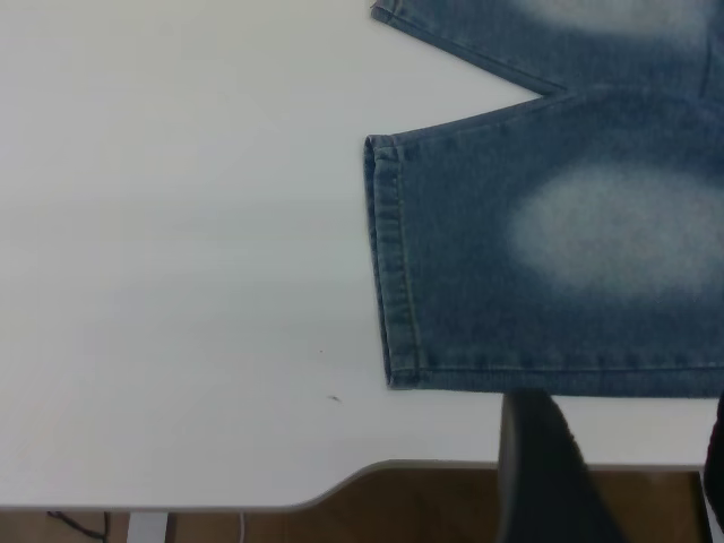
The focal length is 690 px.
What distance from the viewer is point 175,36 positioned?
0.557 metres

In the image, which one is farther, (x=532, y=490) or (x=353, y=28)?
(x=353, y=28)

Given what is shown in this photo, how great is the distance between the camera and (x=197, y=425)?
0.409m

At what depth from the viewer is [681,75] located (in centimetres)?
52.3

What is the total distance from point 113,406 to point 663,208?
14.74 inches

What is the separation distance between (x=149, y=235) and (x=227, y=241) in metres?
0.052

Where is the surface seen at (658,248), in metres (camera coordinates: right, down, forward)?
(0.189, -0.020, 0.458)

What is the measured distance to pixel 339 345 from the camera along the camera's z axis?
0.434 m

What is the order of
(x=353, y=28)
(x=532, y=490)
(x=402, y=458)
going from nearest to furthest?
(x=532, y=490) → (x=402, y=458) → (x=353, y=28)

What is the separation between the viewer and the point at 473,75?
1.755ft

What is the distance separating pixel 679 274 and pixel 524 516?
1.332ft

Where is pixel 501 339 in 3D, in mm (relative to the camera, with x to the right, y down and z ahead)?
(81, 38, 428)

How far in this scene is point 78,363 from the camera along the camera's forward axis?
0.423 m

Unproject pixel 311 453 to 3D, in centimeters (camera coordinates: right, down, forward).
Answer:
(-3.4, 10.1, 40.2)

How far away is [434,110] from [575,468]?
1.465ft

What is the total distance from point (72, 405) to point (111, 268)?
93 mm

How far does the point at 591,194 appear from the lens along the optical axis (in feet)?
1.551

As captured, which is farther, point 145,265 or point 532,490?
point 145,265

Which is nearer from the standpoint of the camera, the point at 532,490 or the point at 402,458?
the point at 532,490

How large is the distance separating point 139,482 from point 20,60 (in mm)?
357

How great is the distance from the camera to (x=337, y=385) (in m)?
0.421

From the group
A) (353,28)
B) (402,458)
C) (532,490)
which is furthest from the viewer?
(353,28)

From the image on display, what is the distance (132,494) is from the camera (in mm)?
391
